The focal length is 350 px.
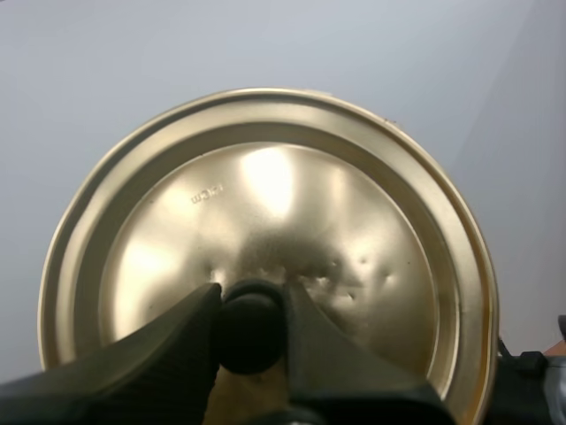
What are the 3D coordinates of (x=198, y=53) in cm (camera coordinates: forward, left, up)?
(42.2, 11.2, 19.5)

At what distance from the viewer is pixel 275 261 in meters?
0.138

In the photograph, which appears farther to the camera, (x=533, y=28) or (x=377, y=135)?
(x=533, y=28)

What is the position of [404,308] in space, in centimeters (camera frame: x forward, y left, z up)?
(13.4, -4.5, -3.8)

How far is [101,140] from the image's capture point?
405 millimetres

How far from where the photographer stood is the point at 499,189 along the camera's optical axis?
1.810 feet

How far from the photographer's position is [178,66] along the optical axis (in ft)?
1.369

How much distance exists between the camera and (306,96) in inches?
5.04

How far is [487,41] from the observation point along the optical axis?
0.513 meters

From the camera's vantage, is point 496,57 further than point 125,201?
Yes

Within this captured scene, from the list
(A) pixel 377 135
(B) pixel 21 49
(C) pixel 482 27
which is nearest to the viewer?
(A) pixel 377 135

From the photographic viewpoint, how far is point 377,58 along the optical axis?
472 millimetres

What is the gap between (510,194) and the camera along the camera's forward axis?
0.560 metres

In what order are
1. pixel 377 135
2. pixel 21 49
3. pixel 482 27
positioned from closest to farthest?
pixel 377 135, pixel 21 49, pixel 482 27

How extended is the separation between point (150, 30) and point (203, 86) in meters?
0.085

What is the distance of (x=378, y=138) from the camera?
0.129 metres

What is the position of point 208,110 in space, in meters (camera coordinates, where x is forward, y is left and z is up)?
(0.133, 0.031, 0.039)

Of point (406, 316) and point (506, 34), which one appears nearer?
point (406, 316)

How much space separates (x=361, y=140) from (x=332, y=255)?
46 millimetres

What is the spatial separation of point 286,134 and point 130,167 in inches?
2.47

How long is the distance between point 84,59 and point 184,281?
37.6 cm

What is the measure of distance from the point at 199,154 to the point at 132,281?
0.194 feet
